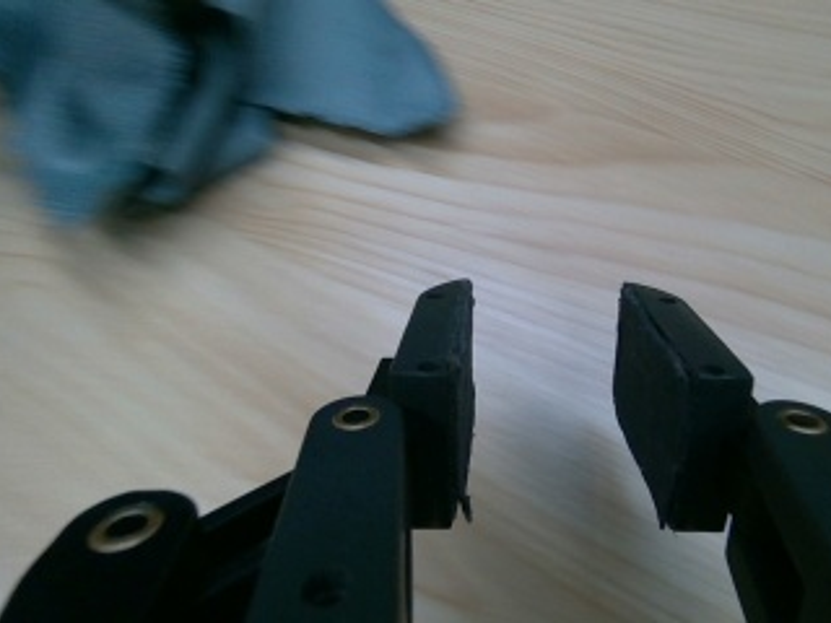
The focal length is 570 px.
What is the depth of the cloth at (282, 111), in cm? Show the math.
Real span ≈ 12.7 cm
Opposite edges: (11, 111), (458, 111)
Apparent span = 458 - 11 = 447 px
Distance = focal length · real span / apparent span = 570 · 12.7 / 447 = 16.2 cm
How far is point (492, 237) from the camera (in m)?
0.15
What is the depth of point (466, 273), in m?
0.15
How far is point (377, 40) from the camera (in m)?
0.19
